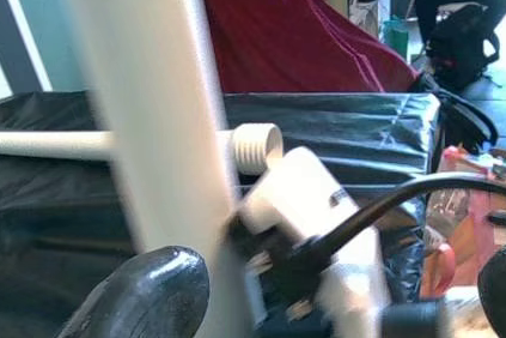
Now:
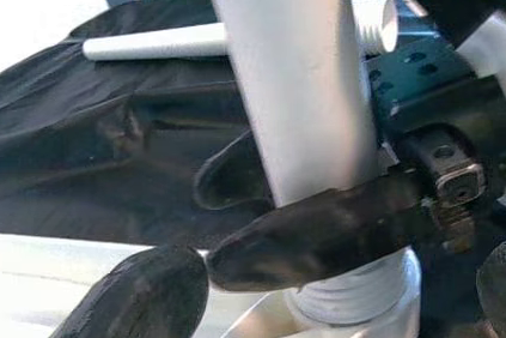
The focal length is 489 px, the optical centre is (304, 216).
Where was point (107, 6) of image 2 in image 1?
[9, 92]
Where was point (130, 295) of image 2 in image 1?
on the gripper
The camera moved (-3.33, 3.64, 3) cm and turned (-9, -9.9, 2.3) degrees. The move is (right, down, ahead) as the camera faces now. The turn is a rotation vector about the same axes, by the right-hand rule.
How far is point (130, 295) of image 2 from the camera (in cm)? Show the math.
Match in image 1: it moves with the camera, so can't triangulate
Depth ≈ 7.3 cm
